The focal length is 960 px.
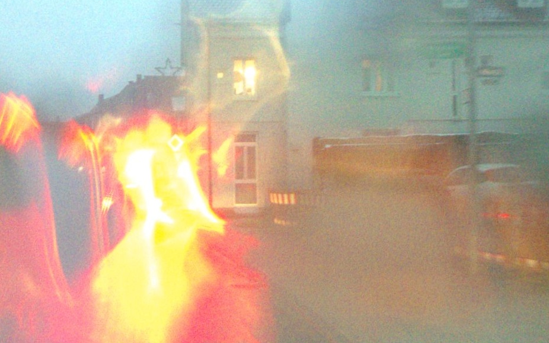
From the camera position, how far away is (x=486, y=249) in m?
15.0

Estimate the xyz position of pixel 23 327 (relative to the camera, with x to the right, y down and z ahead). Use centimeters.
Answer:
(-256, 152, 962)

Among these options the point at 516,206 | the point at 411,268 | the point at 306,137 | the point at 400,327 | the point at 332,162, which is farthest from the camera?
the point at 306,137

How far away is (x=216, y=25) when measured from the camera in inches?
1372

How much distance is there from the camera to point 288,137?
3487 centimetres

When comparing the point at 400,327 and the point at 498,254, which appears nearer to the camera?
the point at 400,327

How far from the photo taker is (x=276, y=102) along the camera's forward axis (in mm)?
35317

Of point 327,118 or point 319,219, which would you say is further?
point 327,118

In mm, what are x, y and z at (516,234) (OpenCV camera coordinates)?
(3430, 856, 13861)

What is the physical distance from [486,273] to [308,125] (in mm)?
20564

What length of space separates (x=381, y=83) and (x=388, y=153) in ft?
20.4

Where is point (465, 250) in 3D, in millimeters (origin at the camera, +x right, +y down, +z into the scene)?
(3103, 1228, 15767)

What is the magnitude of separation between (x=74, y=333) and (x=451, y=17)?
2896 cm

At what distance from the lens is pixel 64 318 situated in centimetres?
1013

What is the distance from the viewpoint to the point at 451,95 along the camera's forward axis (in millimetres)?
36115

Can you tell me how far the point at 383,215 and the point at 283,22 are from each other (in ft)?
56.2

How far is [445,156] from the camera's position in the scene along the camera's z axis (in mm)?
29166

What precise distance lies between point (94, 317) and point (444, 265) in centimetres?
732

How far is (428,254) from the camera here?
16907mm

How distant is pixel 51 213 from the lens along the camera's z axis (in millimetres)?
53999

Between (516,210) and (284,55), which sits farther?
(284,55)

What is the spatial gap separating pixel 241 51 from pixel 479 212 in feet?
72.1

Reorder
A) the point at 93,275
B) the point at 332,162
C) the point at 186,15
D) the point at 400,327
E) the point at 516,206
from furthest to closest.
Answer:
the point at 186,15 → the point at 332,162 → the point at 93,275 → the point at 516,206 → the point at 400,327
